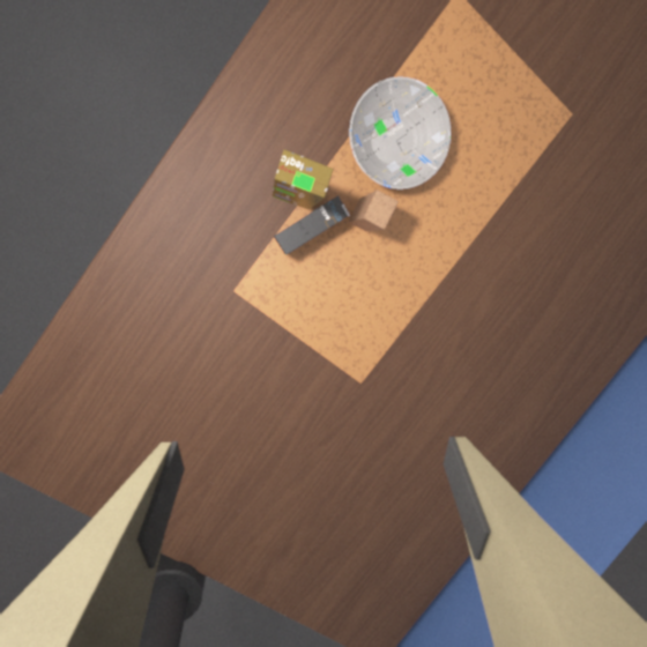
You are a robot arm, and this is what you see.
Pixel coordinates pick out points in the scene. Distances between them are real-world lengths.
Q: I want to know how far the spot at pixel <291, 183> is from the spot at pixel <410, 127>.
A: 23 cm.
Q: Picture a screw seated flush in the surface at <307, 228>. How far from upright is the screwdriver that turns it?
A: 0°.
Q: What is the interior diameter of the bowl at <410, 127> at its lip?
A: 12 cm.
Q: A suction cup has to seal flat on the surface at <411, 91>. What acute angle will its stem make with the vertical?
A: 48°.
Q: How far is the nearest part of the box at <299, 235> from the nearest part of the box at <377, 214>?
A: 1 cm.
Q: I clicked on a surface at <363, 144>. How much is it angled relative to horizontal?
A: 44°.
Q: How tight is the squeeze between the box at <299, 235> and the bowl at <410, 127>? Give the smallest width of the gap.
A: 4 cm.
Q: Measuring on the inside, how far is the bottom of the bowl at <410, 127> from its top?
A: 3 cm.
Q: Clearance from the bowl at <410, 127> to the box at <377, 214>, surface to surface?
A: 2 cm.
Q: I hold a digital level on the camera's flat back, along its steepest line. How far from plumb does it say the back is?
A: 77°.
